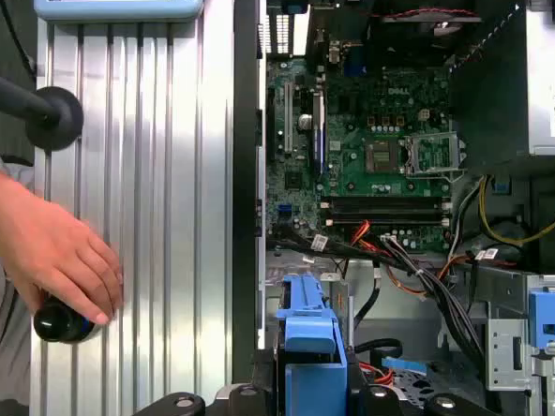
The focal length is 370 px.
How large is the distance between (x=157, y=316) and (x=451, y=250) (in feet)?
1.230

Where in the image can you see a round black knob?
[59, 323]

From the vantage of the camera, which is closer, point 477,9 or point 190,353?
point 477,9

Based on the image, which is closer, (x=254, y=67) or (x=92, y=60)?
(x=254, y=67)

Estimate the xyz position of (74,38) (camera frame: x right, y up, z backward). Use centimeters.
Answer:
(-27.0, 22.5, -49.7)

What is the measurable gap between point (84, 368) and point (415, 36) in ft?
1.799

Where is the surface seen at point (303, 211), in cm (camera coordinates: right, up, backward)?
(3.2, -0.4, -46.1)

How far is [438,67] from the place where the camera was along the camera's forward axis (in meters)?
0.466

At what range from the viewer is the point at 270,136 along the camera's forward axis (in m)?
0.463

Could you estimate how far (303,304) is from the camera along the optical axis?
16.0 centimetres

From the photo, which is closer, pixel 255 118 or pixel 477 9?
pixel 255 118

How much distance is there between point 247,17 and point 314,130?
5.19 inches

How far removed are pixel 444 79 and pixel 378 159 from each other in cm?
13.4

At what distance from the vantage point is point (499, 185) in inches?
18.41

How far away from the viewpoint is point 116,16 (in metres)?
0.478

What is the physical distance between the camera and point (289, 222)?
1.505 ft

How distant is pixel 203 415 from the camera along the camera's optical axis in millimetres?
103

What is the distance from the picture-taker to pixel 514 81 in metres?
0.348
